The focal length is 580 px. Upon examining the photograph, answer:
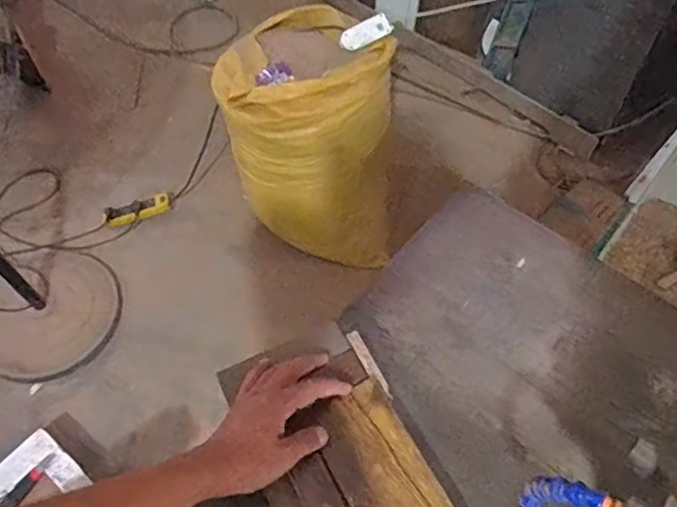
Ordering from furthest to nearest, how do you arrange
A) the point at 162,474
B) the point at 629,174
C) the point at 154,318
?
the point at 629,174
the point at 154,318
the point at 162,474

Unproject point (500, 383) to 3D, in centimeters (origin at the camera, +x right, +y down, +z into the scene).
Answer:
(17.5, 14.0, 62.3)

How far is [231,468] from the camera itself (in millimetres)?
490

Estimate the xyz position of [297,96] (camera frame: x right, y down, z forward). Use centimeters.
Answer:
(-9.1, -34.9, 129.7)

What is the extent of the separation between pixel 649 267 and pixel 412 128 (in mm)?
1453

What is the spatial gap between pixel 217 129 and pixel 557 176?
1155 millimetres

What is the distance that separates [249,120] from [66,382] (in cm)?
85.6

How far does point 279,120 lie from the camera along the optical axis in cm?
132.2

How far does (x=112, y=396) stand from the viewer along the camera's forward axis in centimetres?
155.4

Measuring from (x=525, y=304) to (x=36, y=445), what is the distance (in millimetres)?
1174

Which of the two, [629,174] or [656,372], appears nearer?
[656,372]

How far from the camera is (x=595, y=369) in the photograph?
0.626 meters

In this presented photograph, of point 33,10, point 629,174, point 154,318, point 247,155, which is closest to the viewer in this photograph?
point 247,155

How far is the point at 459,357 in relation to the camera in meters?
0.637

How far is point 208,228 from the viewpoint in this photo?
1792 mm

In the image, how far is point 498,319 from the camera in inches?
25.88

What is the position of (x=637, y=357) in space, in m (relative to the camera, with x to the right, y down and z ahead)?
(0.328, 0.114, 0.632)

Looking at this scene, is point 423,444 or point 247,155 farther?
point 247,155

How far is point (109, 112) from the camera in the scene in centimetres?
216.8

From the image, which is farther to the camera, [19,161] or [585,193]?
[19,161]

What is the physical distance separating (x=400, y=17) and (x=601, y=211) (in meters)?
1.032

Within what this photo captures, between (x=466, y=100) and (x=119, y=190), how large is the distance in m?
1.280

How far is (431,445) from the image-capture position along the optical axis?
58.6 centimetres
